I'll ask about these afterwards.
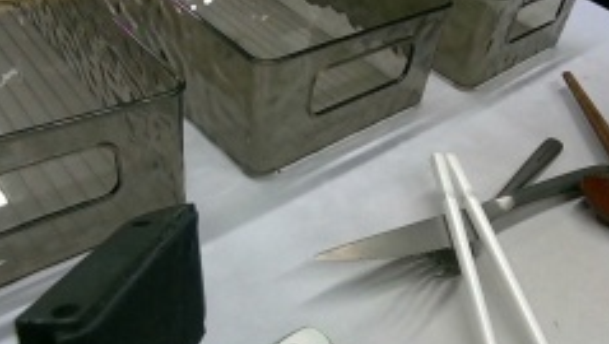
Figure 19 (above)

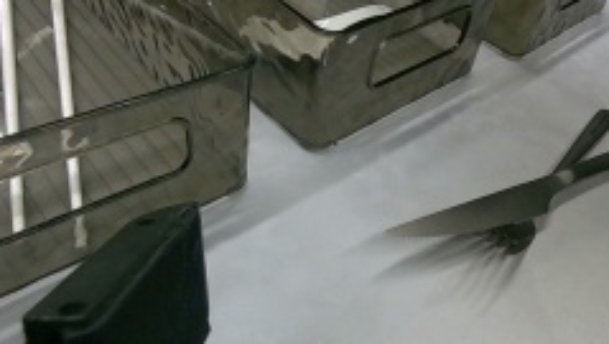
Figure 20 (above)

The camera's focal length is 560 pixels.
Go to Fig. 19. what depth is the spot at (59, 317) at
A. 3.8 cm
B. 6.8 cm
B
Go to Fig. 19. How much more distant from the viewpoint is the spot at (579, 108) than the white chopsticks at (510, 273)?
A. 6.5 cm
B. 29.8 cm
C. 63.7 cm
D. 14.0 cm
D
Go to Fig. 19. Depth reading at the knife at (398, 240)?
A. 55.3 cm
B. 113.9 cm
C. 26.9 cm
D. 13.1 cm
C
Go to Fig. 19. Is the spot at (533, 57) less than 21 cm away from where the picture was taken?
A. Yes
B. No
B
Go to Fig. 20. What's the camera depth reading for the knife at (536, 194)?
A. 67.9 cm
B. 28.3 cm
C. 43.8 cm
B
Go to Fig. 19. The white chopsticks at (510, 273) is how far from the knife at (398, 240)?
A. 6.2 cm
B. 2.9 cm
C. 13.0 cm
A
